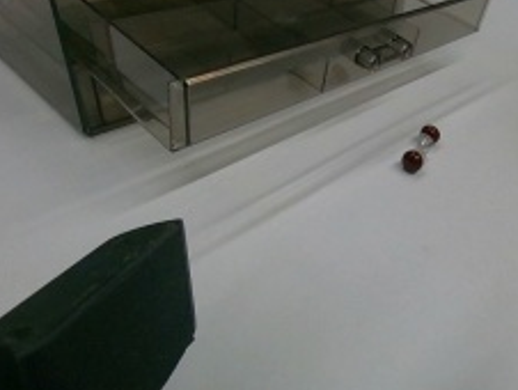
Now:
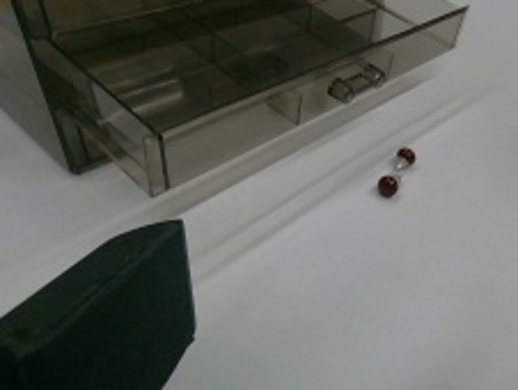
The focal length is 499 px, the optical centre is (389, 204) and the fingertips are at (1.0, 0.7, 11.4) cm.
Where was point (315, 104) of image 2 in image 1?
[340, 72]
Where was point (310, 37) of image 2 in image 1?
[333, 14]
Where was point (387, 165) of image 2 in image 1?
[410, 142]
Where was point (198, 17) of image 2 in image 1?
out of view
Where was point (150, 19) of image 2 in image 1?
out of view
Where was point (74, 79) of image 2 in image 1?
[92, 28]
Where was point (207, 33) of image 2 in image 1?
out of view
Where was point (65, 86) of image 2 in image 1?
[83, 41]
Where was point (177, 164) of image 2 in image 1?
[200, 121]
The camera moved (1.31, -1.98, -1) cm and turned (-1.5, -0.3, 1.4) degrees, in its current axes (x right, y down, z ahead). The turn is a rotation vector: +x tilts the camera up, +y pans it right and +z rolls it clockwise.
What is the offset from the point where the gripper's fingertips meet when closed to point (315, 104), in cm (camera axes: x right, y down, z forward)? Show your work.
In image 1: (340, 72)
Lens distortion: small
Without the rotation = (340, 72) rotated by (1.5, 0.3, -1.4) degrees = (339, 59)
Disparity in y = 59 - 104 = -45 px
Pixels from centre = 59 - 204 = -145 px
Depth = (focal length × move down - pixels from centre × move ahead) / disparity = (499 × (-1.98) - (-145) × (-1)) / (-45) = (-988.02 - 145) / (-45) = -1133.02 / (-45) = 25.2 cm
Right of the camera = (x - centre x) × depth / focal length = (315 - 389) × 25.2 / 499 = -3.7 cm
Down from the camera = (y - centre y) × depth / focal length = (104 - 204) × 25.2 / 499 = -5.1 cm
Offset = (right, down, depth) - fingertips = (-3.7, -5.1, 25.2) - (1.0, 0.7, 11.4) = (-4.7, -5.8, 13.8) cm
Would closing now pinch that exact spot? no
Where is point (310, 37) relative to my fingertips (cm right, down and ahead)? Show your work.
In image 1: (333, 14)
Lens distortion: small
Without the rotation = (333, 14) rotated by (1.5, 0.3, -1.4) degrees = (330, 0)
Disparity in y = 0 - 37 = -37 px
Pixels from centre = 0 - 204 = -204 px
Depth = (focal length × move down - pixels from centre × move ahead) / disparity = (499 × (-1.98) - (-204) × (-1)) / (-37) = (-988.02 - 204) / (-37) = -1192.02 / (-37) = 32.2 cm
Right of the camera = (x - centre x) × depth / focal length = (310 - 389) × 32.2 / 499 = -5.1 cm
Down from the camera = (y - centre y) × depth / focal length = (37 - 204) × 32.2 / 499 = -10.8 cm
Offset = (right, down, depth) - fingertips = (-5.1, -10.8, 32.2) - (1.0, 0.7, 11.4) = (-6.1, -11.5, 20.8) cm
Would closing now pinch that exact spot? no
